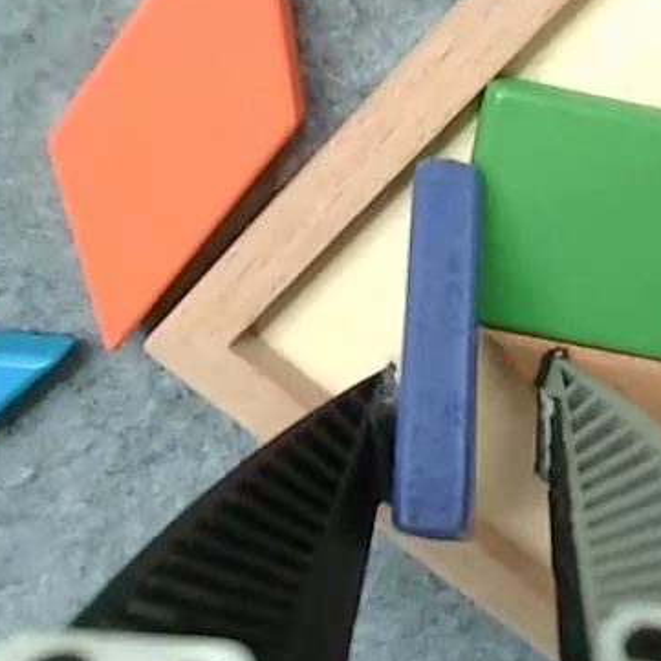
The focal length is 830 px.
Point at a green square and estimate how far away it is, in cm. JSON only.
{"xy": [605, 189], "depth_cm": 11.4}
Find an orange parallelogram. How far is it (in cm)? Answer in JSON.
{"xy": [191, 99], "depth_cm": 11.2}
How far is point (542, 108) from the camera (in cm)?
11.0
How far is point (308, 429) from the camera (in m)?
0.110
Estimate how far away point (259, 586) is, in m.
0.087
